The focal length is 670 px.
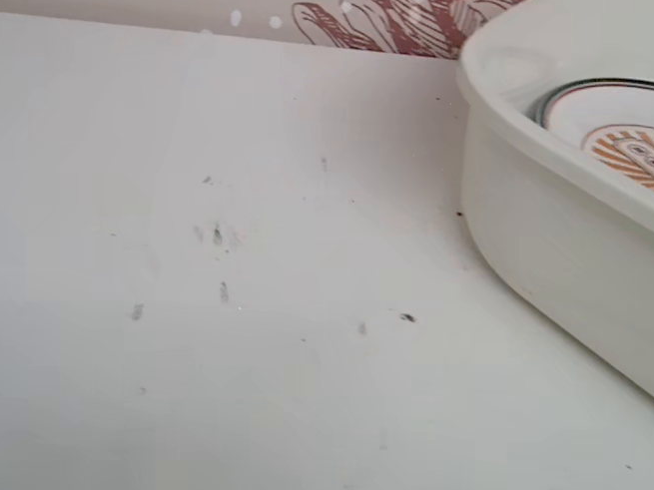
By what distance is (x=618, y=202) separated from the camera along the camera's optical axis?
253 mm

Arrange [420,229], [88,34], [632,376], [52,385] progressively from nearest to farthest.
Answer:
[52,385], [632,376], [420,229], [88,34]

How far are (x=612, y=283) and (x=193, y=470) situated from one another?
0.173 m

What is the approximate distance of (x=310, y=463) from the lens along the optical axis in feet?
0.840

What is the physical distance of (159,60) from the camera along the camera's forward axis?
44.9 centimetres

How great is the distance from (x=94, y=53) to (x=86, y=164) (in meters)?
0.124

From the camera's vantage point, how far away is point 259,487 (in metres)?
0.246

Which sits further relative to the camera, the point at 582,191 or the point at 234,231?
the point at 234,231

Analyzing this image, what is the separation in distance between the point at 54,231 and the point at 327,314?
135 mm

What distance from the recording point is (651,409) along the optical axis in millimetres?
306

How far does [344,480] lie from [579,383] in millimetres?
115

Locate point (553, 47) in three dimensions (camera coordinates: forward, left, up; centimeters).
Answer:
(41.7, -13.5, 11.4)

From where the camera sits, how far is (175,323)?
0.289 meters

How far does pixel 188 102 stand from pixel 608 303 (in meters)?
0.257

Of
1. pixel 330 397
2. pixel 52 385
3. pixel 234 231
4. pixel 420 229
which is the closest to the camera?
pixel 52 385

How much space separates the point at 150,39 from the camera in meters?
0.466

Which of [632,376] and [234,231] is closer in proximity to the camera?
[632,376]

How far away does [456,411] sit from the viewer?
0.936 ft

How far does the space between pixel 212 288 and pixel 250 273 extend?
0.067 ft

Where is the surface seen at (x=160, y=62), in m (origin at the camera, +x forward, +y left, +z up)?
(0.446, 0.116, 0.119)

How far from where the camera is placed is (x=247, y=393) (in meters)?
0.272

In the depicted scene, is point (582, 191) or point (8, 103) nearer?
point (582, 191)

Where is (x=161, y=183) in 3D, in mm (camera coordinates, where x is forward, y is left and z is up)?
(354, 90, 32)
